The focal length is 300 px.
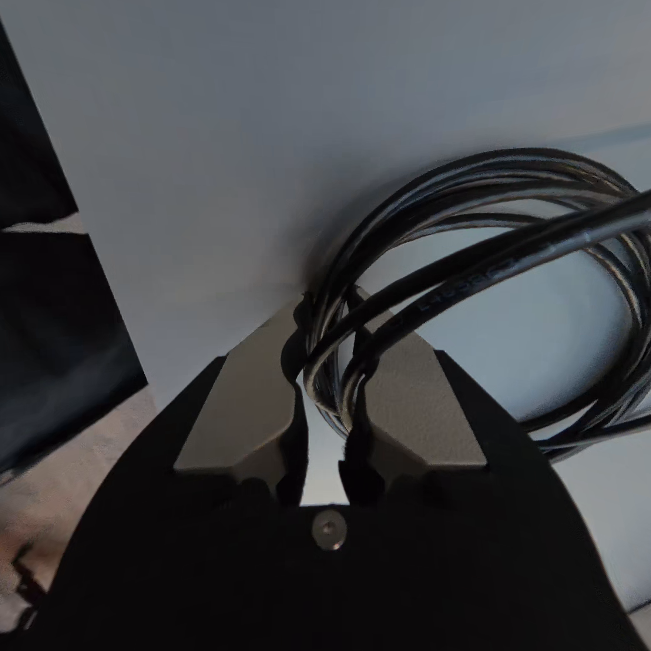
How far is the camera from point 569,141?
0.12 meters

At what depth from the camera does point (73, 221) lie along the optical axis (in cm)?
85.6

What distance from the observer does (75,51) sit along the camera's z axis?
11.4 centimetres

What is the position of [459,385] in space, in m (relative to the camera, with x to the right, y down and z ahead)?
(0.038, 0.017, 0.082)

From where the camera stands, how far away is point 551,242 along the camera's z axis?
60 mm

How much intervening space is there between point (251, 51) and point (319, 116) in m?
0.03

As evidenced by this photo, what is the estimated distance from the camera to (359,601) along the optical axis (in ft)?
0.14

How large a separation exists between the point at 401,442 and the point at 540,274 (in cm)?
12.5

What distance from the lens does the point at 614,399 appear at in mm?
159

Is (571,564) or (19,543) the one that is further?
(19,543)

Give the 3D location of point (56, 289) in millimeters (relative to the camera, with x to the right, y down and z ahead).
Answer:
(-230, -31, 263)

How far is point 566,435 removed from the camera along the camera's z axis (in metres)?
0.18

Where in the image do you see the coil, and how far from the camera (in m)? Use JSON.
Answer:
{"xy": [513, 258], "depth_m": 0.063}

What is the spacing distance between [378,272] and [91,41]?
0.14m

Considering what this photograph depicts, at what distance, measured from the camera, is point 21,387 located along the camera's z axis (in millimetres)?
238

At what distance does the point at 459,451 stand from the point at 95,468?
192.7 cm

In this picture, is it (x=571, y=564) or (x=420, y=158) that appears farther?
(x=420, y=158)

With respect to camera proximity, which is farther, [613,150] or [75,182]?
[75,182]
